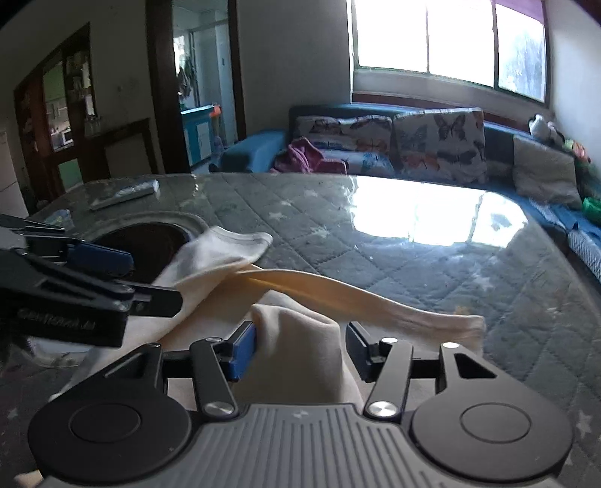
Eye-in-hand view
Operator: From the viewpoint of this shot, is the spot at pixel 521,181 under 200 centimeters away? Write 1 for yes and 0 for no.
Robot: 1
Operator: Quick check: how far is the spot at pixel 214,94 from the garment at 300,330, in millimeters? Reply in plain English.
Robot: Measured in 3D, the distance from the spot at pixel 214,94 to the garment at 300,330 is 4088 millimeters.
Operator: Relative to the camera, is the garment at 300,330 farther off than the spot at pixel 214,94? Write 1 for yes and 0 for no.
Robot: 0
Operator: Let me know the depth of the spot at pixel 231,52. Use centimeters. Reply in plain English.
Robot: The distance between the lens and the spot at pixel 231,52 is 151.6 centimeters.
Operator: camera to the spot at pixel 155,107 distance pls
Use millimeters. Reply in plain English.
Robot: The spot at pixel 155,107 has a depth from the camera of 1797 millimeters.
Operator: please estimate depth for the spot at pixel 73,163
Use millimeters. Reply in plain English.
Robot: The distance between the lens and the spot at pixel 73,163 is 2125 millimeters.
